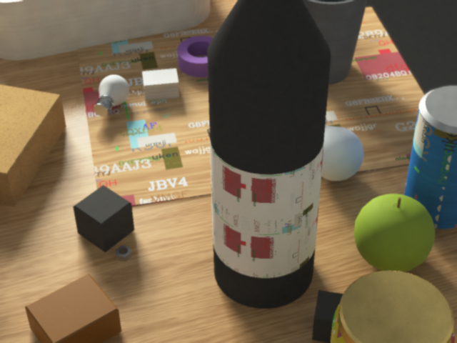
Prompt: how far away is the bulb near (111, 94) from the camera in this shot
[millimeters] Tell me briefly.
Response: The bulb near (111, 94) lies at roughly 943 millimetres from the camera.

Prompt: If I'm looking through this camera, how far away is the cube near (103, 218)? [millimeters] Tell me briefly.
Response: Looking through the camera, the cube near (103, 218) is about 792 millimetres away.

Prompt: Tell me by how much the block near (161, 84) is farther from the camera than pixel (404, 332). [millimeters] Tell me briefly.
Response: The additional distance from the camera to the block near (161, 84), beyond pixel (404, 332), is 338 millimetres.

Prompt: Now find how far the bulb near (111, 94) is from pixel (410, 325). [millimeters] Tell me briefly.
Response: Pixel (410, 325) and the bulb near (111, 94) are 444 millimetres apart.

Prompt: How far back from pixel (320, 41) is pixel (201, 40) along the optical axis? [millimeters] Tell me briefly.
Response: Measured from the camera, pixel (201, 40) sits behind pixel (320, 41) by 403 millimetres.

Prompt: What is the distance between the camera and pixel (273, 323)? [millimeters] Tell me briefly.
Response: The camera is separated from pixel (273, 323) by 752 millimetres.

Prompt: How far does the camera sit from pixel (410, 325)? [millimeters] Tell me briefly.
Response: Along the camera's viewing axis, pixel (410, 325) is 630 millimetres out.

